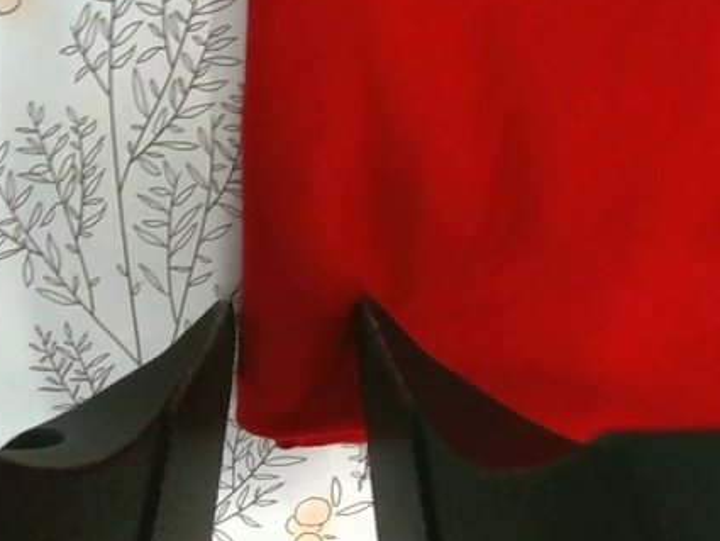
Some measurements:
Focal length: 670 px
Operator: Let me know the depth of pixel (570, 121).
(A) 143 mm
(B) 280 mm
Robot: (A) 143 mm
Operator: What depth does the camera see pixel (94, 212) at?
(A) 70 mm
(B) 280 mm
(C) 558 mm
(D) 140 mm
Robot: (D) 140 mm
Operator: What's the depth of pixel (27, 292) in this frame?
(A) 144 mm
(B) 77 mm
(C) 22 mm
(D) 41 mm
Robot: (A) 144 mm
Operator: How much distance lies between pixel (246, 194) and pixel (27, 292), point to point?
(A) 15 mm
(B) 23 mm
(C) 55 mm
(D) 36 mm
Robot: (C) 55 mm
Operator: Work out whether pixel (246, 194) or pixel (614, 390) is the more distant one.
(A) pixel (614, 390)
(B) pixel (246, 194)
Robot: (A) pixel (614, 390)
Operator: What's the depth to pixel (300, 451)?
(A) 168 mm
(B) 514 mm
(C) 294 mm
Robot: (A) 168 mm
